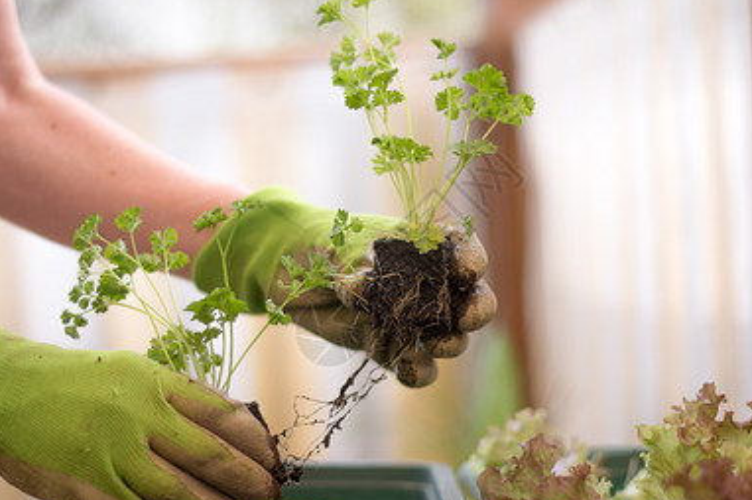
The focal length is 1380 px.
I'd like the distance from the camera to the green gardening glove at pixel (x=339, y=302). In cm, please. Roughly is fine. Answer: 72 centimetres
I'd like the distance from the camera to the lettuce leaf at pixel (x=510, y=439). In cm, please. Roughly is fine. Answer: 77 centimetres
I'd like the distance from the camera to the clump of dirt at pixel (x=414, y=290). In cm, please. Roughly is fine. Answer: 66 centimetres
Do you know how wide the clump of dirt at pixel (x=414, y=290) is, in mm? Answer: 50 millimetres
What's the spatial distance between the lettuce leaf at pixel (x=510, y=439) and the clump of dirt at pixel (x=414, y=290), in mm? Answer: 151 millimetres
